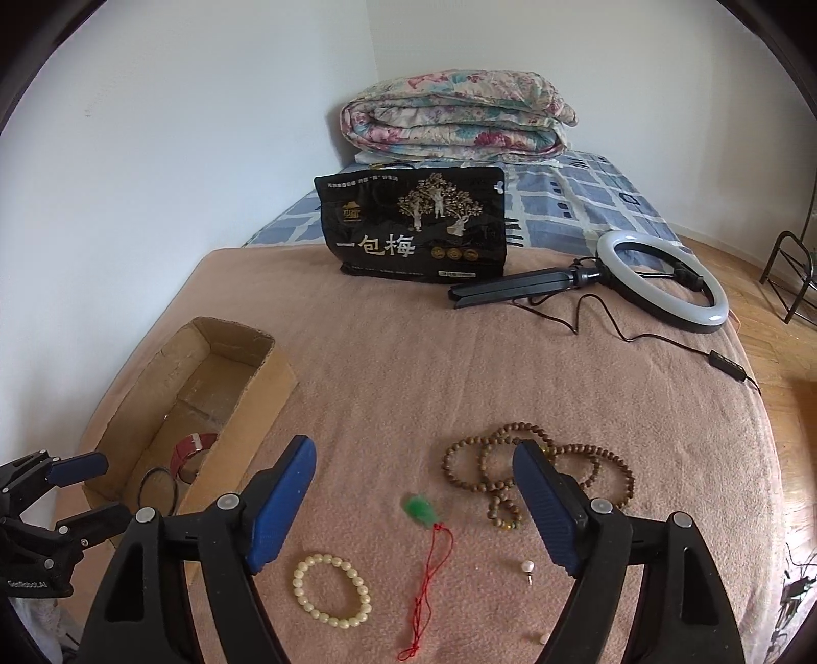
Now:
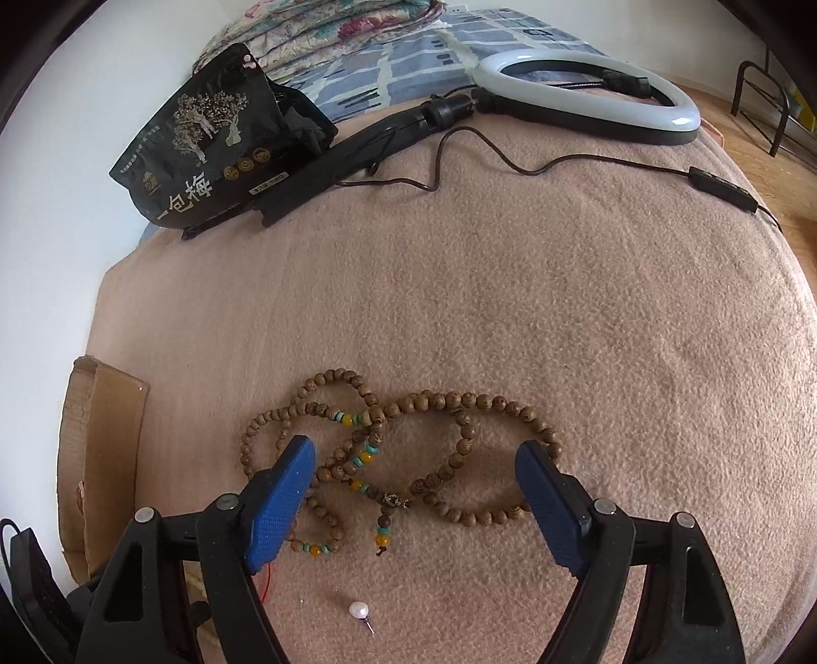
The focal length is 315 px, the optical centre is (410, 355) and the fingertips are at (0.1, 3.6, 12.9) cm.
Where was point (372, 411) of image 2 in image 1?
[552, 449]
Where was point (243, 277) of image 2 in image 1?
[433, 338]
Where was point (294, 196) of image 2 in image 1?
[482, 297]
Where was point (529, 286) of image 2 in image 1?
[623, 405]
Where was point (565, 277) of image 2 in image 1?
[639, 404]
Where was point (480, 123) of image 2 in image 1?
[601, 293]
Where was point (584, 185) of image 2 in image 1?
[652, 355]
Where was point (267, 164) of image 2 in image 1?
[470, 263]
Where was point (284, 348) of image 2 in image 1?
[481, 401]
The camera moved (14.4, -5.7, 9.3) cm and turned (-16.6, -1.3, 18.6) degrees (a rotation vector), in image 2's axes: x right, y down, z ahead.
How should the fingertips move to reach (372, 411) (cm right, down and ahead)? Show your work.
Match in image 1: (552, 449)
Lens distortion: too large to triangulate
Depth by eye: about 13.8 cm
Right of the camera = (x - centre x) * depth / focal length = (372 - 410) * 13.8 / 315 = -1.7 cm
Down from the camera = (y - centre y) * depth / focal length = (411 - 355) * 13.8 / 315 = 2.5 cm
Offset = (right, down, depth) - fingertips = (-1.7, 2.5, 13.8) - (0.1, 3.6, 12.9) = (-1.8, -1.1, 0.9) cm
Between the fingers? maybe
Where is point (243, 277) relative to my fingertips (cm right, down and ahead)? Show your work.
Match in image 1: (433, 338)
Lens distortion: too large to triangulate
Depth by eye: about 22.3 cm
Right of the camera: about -13.5 cm
Down from the camera: about -6.3 cm
Offset = (right, down, depth) - fingertips = (-13.5, -6.3, 22.3) - (0.1, 3.6, 12.9) = (-13.6, -9.9, 9.4) cm
Between the fingers? no
